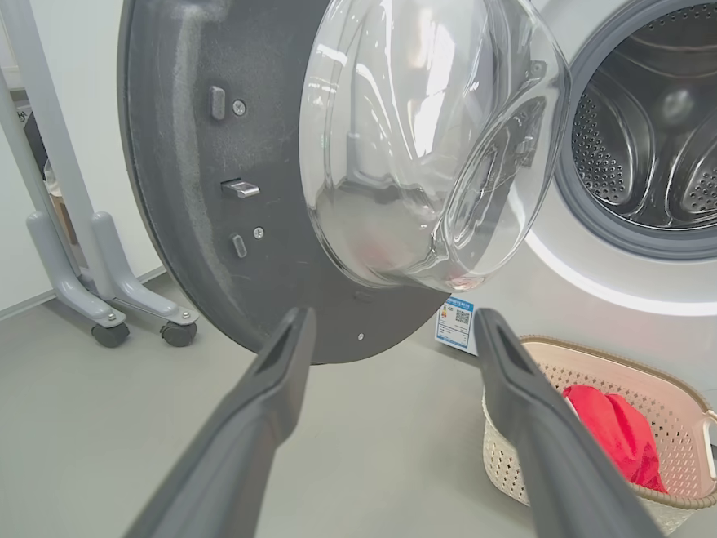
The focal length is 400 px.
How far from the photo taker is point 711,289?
474mm

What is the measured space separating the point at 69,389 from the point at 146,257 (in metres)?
0.340

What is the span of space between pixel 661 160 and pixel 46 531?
111.7 cm

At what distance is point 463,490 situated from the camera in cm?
53.8

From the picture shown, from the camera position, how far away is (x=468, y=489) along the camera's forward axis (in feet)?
1.762

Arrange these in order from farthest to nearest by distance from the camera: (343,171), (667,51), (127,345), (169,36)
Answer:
(127,345), (667,51), (343,171), (169,36)

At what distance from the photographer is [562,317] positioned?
600mm

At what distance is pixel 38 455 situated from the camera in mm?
608

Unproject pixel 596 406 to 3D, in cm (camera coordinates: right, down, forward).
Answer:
(30.0, 17.4, 48.6)

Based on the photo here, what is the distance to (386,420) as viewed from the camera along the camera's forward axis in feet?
2.128

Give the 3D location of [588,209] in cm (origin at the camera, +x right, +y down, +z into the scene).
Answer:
(31.9, -8.1, 52.8)

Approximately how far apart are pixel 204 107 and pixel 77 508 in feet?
1.889

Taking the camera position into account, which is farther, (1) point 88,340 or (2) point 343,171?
(1) point 88,340

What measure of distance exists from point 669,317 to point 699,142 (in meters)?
0.389

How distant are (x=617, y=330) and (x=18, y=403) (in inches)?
36.91

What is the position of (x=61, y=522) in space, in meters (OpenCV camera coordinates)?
(-0.363, 0.311, 0.527)

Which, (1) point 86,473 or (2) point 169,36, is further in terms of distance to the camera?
(1) point 86,473

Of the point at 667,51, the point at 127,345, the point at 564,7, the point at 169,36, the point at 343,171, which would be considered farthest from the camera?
the point at 127,345

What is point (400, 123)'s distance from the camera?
258 millimetres

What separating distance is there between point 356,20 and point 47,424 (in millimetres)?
738

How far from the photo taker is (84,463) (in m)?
0.598

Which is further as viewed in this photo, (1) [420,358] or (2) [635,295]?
(1) [420,358]

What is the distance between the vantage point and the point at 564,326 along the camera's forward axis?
60.5cm
